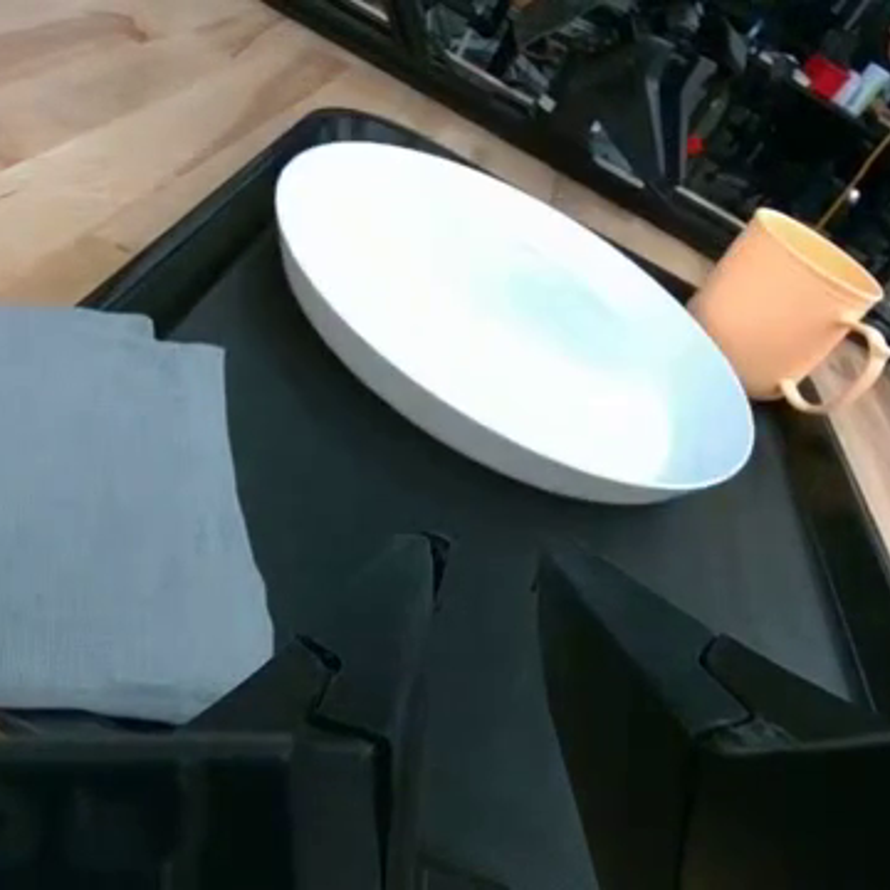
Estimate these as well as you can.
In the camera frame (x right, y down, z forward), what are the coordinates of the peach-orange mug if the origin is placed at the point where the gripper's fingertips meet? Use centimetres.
(18.8, -10.3, 32.9)

